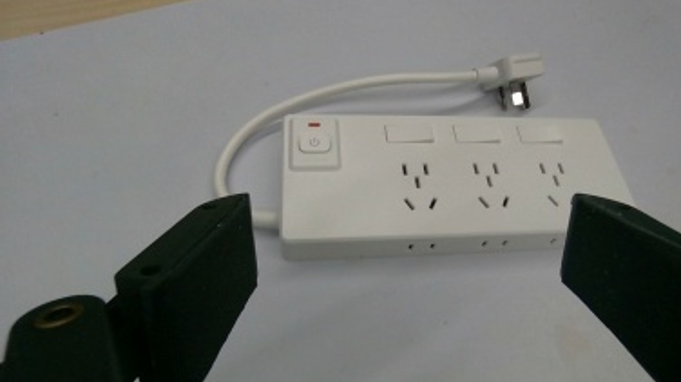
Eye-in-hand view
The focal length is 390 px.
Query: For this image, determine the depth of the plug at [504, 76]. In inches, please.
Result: 10.9 inches
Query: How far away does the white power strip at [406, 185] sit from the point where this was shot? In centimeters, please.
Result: 22.5 centimeters
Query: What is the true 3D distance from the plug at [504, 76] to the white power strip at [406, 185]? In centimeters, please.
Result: 12.0 centimeters
